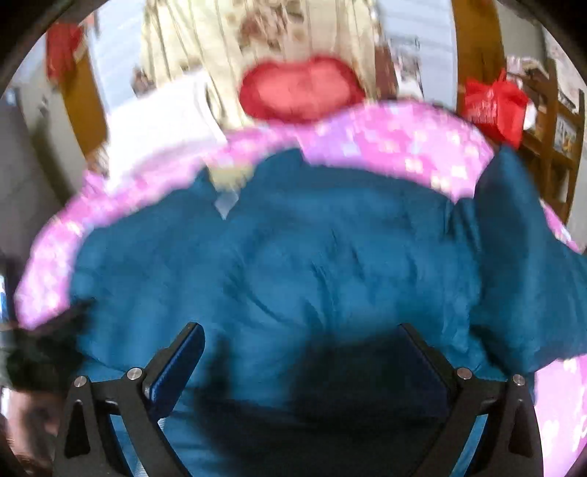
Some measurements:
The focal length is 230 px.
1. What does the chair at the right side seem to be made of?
brown wood
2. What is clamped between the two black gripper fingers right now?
nothing
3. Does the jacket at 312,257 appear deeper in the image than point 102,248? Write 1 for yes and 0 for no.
0
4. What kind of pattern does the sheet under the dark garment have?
pink and white floral print
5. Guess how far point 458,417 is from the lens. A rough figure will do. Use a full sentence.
The estimated depth of point 458,417 from the camera is 0.04 m.
